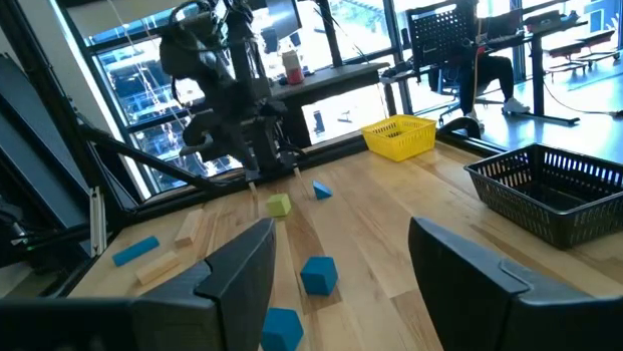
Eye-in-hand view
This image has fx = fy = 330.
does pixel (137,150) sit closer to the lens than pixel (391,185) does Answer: no
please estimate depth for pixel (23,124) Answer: roughly 179.5 centimeters
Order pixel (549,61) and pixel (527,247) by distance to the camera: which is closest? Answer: pixel (527,247)
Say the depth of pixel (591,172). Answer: roughly 36.6 centimeters
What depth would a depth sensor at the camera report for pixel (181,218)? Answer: roughly 70.0 centimeters
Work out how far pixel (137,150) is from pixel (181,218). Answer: roughly 18.0 centimeters
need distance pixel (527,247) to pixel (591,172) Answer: roughly 12.4 centimeters
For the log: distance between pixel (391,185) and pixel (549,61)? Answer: roughly 376.8 centimeters
